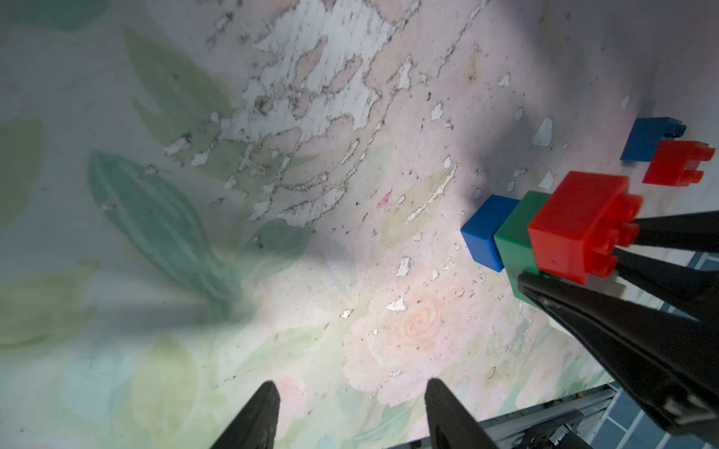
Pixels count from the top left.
Input: Give me the depth of the green brick at pixel <517, 237>.
(a) 12.4 cm (b) 46.6 cm (c) 24.0 cm
Output: (a)
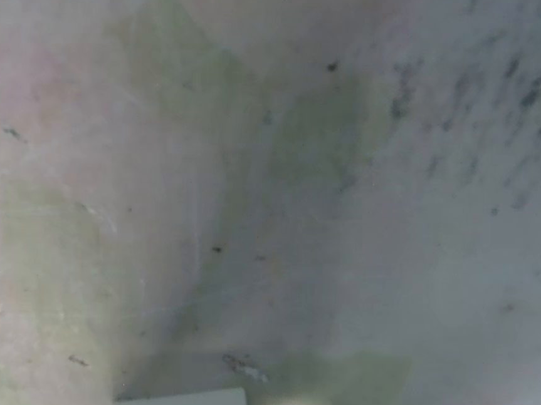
Input: Give me the depth of pixel <206, 310>.
(a) 2.6 cm (b) 9.0 cm (c) 3.9 cm (d) 5.9 cm
Output: (b)
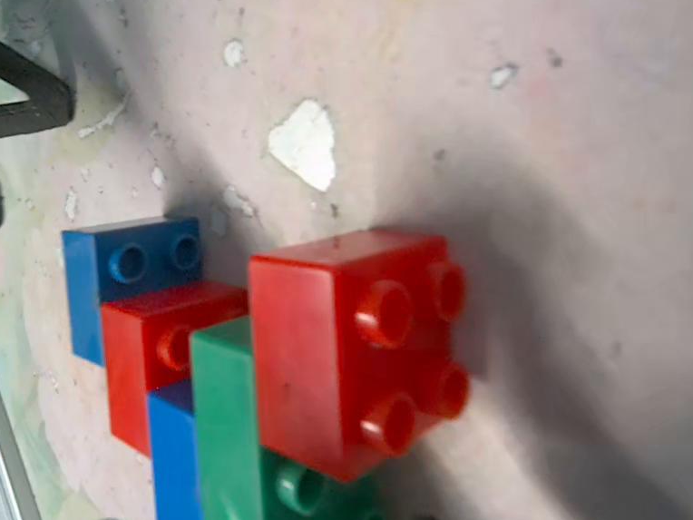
Input: Give me the depth of the long green rectangular plastic brick at pixel <229, 462>.
(a) 16.9 cm (b) 11.3 cm (c) 25.1 cm
Output: (b)
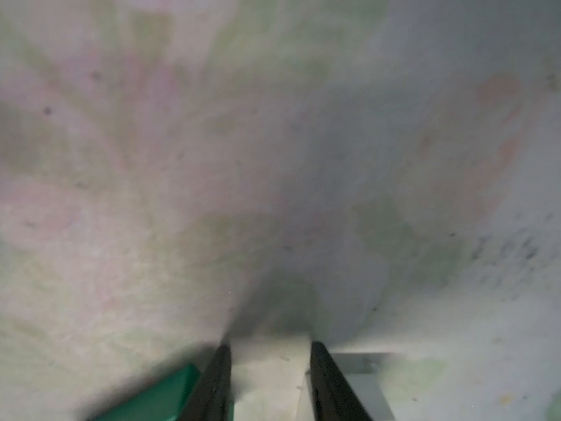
Input: Give me the depth of the white brick at pixel <267, 386>.
(a) 2.5 cm (b) 5.0 cm (c) 10.2 cm
Output: (c)
